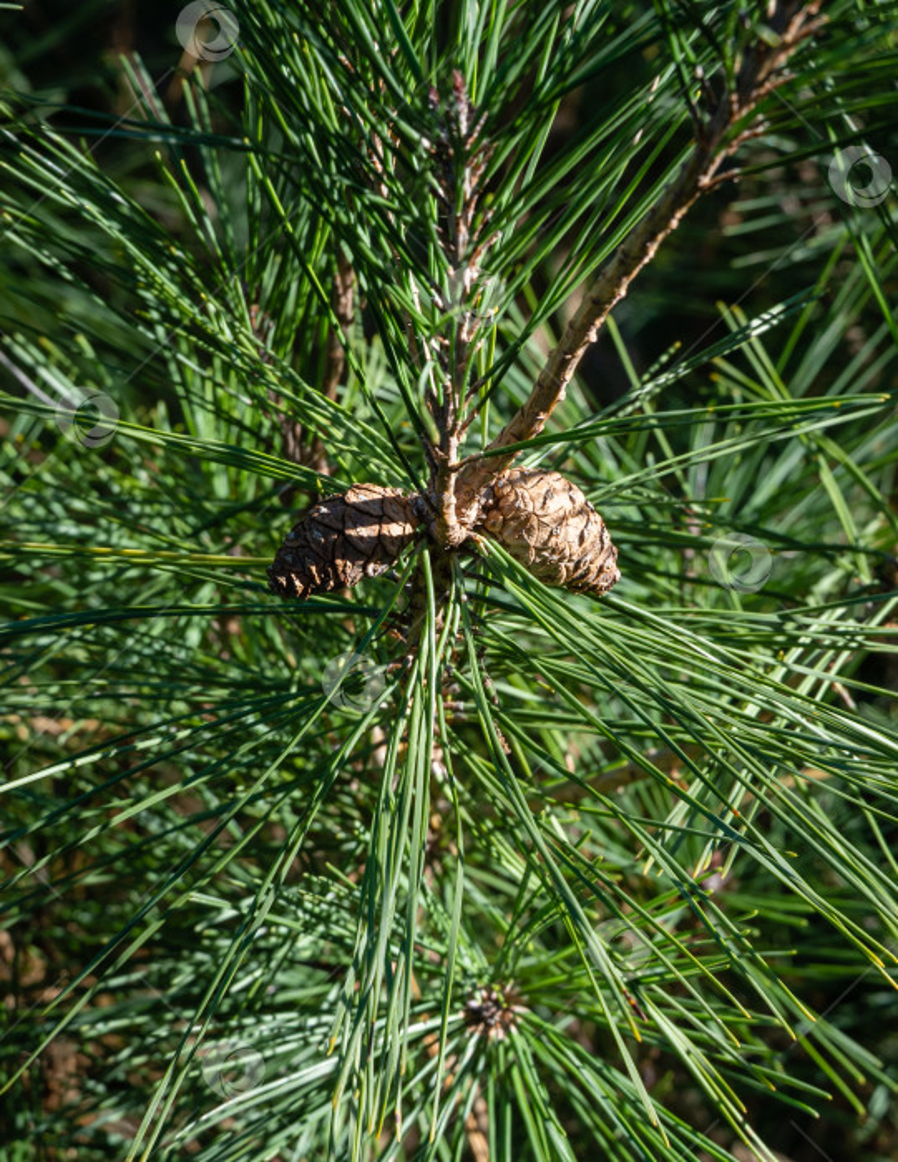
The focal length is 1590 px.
3D dist the brown pine cone located at (344,541) to the surface at (349,537): 2 millimeters.
distance from camera to the brown pine cone located at (344,541): 500 millimeters.
the surface at (583,543) range from camera: 507 millimeters.
range to the surface at (465,487): 516 millimeters.
the surface at (449,131) depth value: 462 millimeters.
